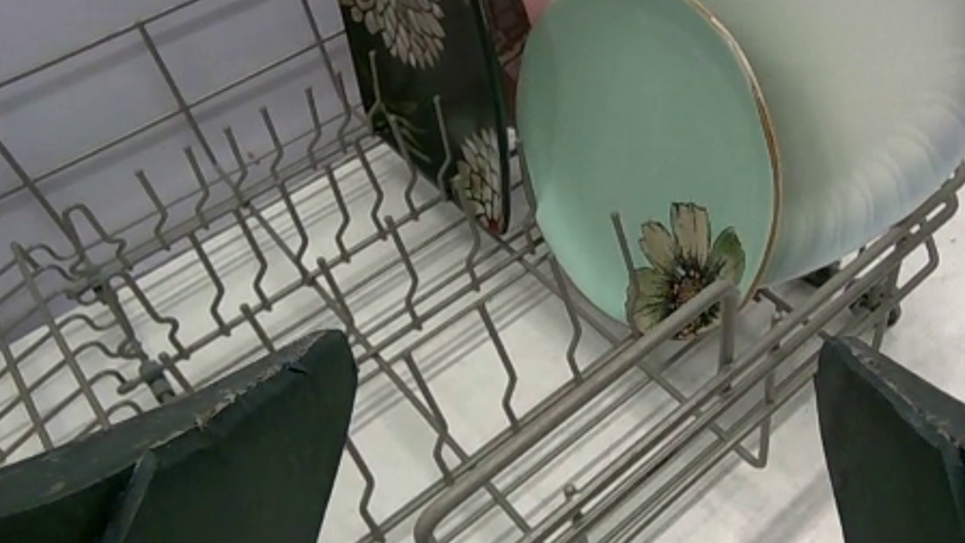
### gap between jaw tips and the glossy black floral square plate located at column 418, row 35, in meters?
Estimated at 0.421m.

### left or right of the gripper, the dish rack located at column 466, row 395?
Hmm, left.

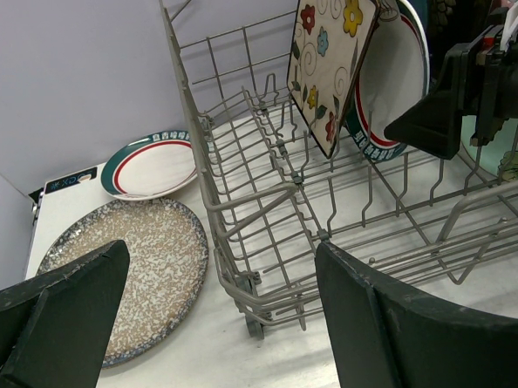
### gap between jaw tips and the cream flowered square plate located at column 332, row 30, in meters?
Estimated at 0.405m.

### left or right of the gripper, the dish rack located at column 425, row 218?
Hmm, right.

